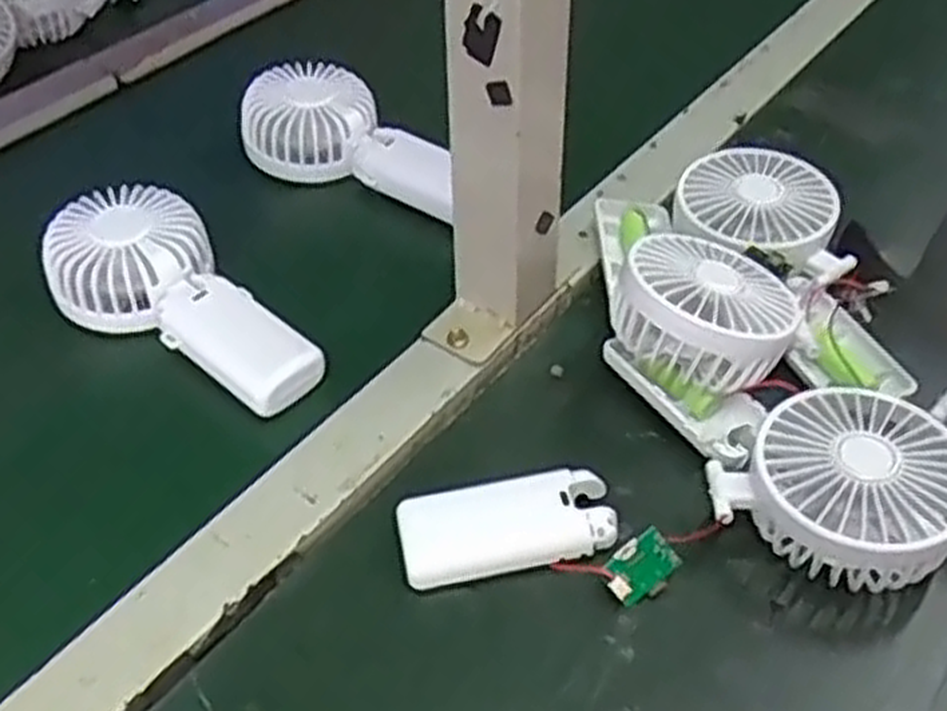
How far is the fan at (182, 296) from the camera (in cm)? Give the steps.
Endpoints: (46, 227), (325, 368)
True span ≈ 16.6 cm
Apparent span = √((325 − 46)² + (368 − 227)²) = 313 px
Focal length ≈ 990 px
Distance from the camera = focal length × true span / apparent span = 990 × 16.6 / 313 = 52.5 cm
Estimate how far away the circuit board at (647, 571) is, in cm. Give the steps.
Endpoints: (611, 592), (670, 544)
True span ≈ 3.2 cm
Apparent span = √((670 − 611)² + (592 − 544)²) = 76 px
Distance from the camera = focal length × true span / apparent span = 990 × 3.2 / 76 = 41.7 cm
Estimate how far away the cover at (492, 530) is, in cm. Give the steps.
Endpoints: (402, 554), (616, 512)
True span ≈ 9.7 cm
Apparent span = √((616 − 402)² + (554 − 512)²) = 218 px
Distance from the camera = focal length × true span / apparent span = 990 × 9.7 / 218 = 44.1 cm
